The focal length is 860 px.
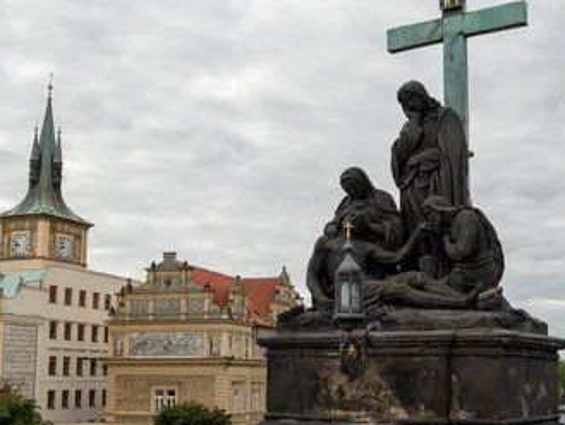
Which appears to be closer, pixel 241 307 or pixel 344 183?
pixel 344 183

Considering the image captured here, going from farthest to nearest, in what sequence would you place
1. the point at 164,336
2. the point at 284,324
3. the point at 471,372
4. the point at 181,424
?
the point at 164,336 > the point at 181,424 > the point at 284,324 > the point at 471,372

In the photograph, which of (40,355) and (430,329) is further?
(40,355)

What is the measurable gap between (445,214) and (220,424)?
27.4 m

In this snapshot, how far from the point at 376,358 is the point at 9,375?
45.9m

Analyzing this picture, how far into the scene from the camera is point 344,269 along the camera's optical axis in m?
6.33

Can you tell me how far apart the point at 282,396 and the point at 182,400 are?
40.7m

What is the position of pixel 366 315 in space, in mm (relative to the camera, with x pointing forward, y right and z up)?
(6480, 637, -780)

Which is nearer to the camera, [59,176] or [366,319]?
[366,319]

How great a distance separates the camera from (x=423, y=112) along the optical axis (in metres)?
7.60

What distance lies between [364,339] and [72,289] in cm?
5086

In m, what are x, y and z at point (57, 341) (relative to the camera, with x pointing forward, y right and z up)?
(52.73, -13.39, -7.74)

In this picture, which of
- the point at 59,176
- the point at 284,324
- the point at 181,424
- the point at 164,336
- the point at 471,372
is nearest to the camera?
the point at 471,372

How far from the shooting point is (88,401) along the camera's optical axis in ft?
183

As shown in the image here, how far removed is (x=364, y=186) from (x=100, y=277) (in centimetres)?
5267

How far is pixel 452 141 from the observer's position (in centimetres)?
729

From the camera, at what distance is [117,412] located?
47.5 metres

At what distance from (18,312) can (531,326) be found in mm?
47170

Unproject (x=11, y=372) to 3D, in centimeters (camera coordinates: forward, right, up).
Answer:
(4885, -1492, -886)

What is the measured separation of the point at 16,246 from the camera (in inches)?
2300

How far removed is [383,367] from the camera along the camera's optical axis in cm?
625

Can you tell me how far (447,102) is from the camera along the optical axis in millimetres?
8634

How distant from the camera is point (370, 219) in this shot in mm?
7298
